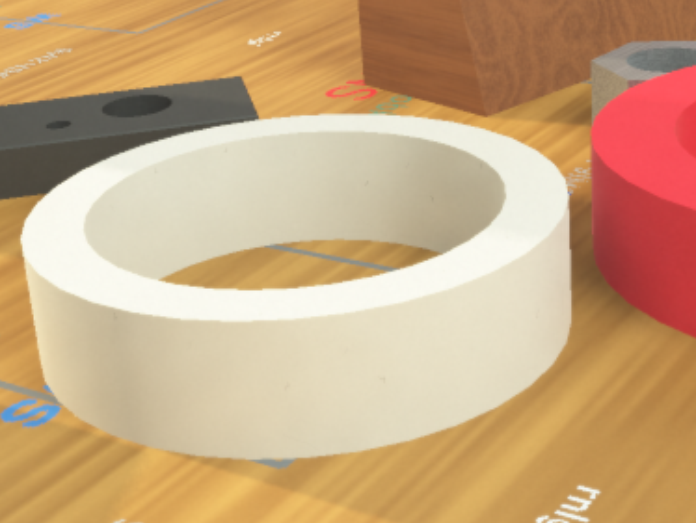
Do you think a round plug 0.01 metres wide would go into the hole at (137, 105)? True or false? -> True
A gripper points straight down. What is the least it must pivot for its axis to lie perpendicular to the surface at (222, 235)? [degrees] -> 90
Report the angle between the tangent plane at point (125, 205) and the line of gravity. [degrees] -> 0
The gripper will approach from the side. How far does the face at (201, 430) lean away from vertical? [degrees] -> 0
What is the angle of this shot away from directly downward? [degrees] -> 66
